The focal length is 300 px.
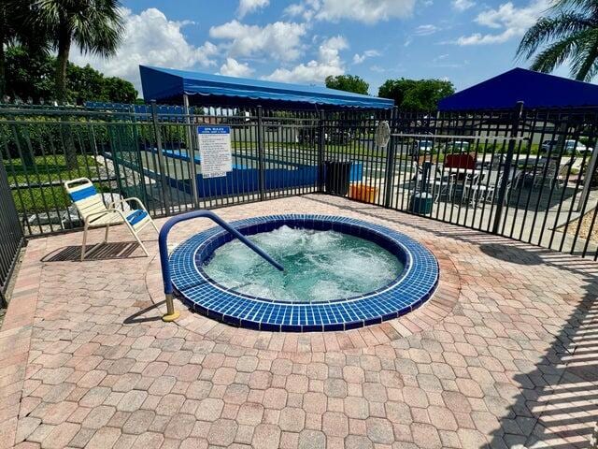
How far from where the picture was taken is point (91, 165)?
1380 centimetres

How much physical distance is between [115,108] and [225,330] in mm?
7299

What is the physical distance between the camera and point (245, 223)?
5938mm

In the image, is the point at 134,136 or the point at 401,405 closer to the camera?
the point at 401,405

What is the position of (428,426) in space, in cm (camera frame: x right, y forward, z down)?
(84, 192, 130)

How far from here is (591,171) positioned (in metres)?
4.27

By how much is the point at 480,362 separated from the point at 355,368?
106 centimetres

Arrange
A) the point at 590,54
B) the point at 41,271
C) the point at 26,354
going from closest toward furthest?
the point at 26,354 → the point at 41,271 → the point at 590,54

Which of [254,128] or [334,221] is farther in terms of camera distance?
[254,128]

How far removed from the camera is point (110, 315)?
3057 mm

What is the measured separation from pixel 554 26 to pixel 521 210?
10.4 m

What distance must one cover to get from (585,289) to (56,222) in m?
8.52

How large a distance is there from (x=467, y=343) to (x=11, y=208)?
21.0 feet

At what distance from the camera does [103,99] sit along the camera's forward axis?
45.0 m

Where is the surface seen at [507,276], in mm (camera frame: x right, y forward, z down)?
(2777, 3959, 690)

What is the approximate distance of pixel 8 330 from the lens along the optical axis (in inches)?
111

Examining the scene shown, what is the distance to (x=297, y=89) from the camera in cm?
1111

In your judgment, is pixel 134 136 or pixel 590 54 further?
pixel 590 54

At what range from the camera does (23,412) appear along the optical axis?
1987mm

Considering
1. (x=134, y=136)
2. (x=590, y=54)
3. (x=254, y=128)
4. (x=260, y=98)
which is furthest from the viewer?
(x=590, y=54)

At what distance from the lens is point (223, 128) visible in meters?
6.76

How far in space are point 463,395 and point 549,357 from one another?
1.04 meters

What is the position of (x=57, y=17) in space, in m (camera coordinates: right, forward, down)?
(-8.72, 10.75, -7.47)
